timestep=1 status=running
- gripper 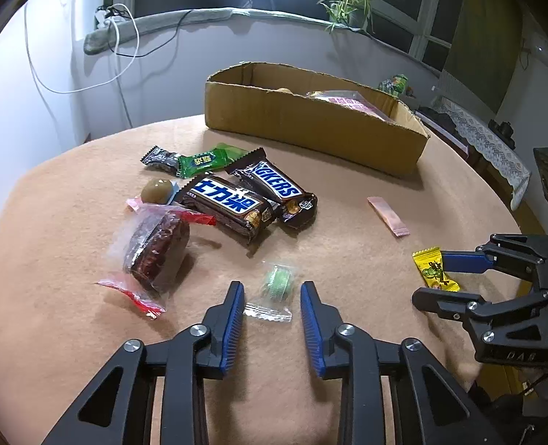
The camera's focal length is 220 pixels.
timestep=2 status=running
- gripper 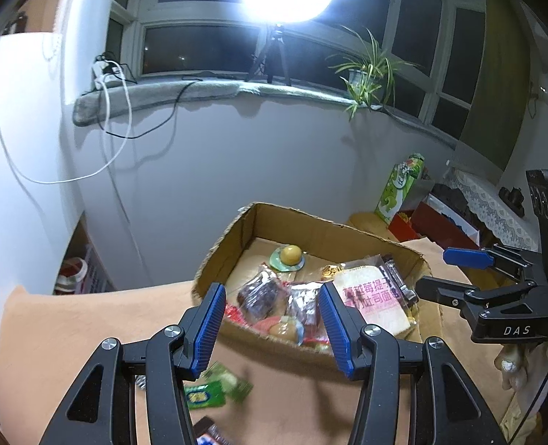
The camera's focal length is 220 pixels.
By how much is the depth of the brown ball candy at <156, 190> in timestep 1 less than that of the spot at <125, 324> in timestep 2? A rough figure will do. 0.03 m
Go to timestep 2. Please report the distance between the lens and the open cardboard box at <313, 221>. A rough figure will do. 0.29 m
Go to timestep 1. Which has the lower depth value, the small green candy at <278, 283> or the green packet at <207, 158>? the small green candy
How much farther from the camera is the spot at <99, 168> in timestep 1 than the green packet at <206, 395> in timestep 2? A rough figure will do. 0.04 m
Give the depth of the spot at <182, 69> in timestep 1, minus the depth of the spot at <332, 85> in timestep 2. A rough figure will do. -0.73 m
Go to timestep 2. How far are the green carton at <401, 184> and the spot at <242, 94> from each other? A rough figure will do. 0.68 m
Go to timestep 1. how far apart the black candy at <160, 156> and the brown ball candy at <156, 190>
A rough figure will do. 0.06 m
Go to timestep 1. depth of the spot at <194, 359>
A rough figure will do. 0.06 m
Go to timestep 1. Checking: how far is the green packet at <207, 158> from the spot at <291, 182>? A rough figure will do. 0.08 m
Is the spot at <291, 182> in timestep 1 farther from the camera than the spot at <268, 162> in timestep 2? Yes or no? no
